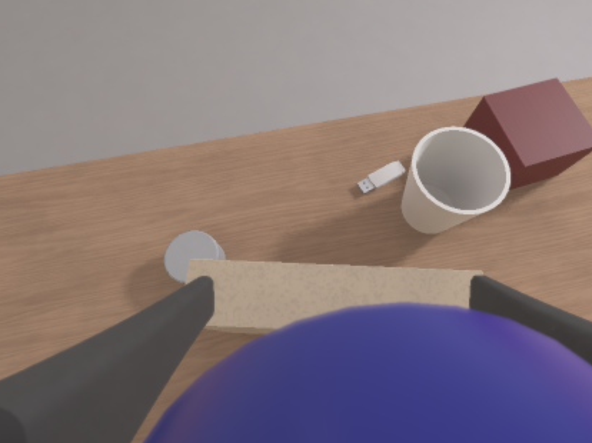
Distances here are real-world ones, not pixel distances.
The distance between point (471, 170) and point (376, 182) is 3 inches.
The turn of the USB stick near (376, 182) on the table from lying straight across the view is 29°.
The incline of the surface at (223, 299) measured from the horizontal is 0°.
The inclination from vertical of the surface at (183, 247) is 90°.
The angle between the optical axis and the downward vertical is 20°.
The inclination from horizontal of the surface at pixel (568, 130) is 0°.
